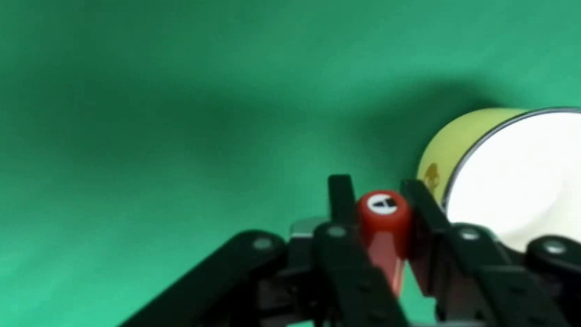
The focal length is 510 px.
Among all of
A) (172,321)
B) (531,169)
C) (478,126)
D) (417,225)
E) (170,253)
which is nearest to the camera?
(172,321)

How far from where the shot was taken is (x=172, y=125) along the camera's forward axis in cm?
30.2

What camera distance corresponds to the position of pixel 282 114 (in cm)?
29.9

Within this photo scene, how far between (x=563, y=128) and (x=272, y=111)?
151mm

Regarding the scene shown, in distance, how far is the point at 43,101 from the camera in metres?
0.302

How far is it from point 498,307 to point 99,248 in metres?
0.275

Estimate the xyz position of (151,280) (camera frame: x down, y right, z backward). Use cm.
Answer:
(7.3, -8.7, -32.0)

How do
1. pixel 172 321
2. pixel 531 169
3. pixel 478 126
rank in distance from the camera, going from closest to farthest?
pixel 172 321 → pixel 478 126 → pixel 531 169

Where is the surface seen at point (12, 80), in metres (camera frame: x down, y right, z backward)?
(-0.050, -0.165, -0.300)

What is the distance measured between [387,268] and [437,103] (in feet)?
0.547

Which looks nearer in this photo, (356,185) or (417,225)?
(417,225)

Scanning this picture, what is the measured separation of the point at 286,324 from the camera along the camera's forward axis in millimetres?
123

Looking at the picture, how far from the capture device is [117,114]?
302 millimetres

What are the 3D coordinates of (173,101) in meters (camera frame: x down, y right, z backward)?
(-0.037, -0.069, -0.299)

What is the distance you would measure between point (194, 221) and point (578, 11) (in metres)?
0.252

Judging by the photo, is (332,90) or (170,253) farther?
(170,253)

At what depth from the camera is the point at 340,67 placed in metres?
0.293

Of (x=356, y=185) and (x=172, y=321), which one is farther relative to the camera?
(x=356, y=185)

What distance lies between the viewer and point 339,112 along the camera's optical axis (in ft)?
0.976

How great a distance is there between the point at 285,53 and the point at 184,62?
60mm

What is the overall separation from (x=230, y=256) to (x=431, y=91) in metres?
0.212

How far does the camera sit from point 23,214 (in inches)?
12.44

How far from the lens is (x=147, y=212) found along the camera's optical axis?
312mm
